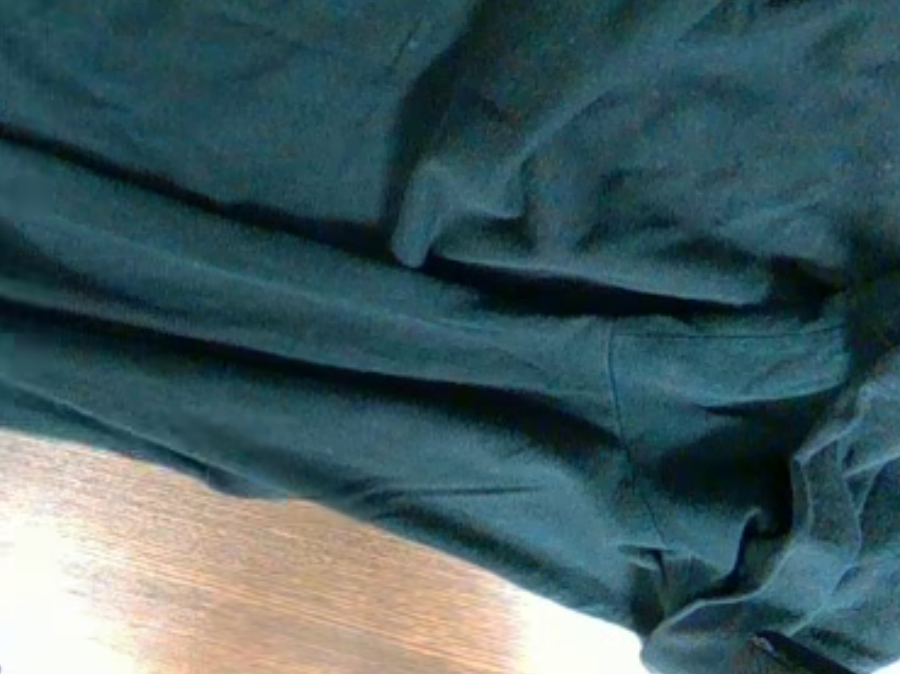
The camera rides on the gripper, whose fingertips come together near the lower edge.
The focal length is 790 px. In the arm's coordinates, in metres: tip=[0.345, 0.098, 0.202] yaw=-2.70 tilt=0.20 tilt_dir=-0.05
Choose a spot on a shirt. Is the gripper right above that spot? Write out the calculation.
Shirt: pixel (315, 212)
Where the gripper would land: (458, 294)
Error right in the image ≈ -0.054 m
Error up in the image ≈ 0.027 m
Image right, in the arm's axes = (cos(yaw), sin(yaw)) = (cos(-2.70), sin(-2.70)) = (-0.904, -0.427)
Image up, in the arm's axes = (-sin(yaw), cos(yaw)) = (0.427, -0.904)
Move = error right * image right + error up * image up = -0.054 * (-0.904, -0.427) + 0.027 * (0.427, -0.904) = (0.060, -0.001) m
Goal = tip + move = (0.345, 0.098) + (0.060, -0.001) = (0.405, 0.097) m
Distance to move = sqrt(0.060^2 + (-0.001)^2) = 0.060 m
Lined up (within 0.02 m)? 0.060 >= 0.02, so no
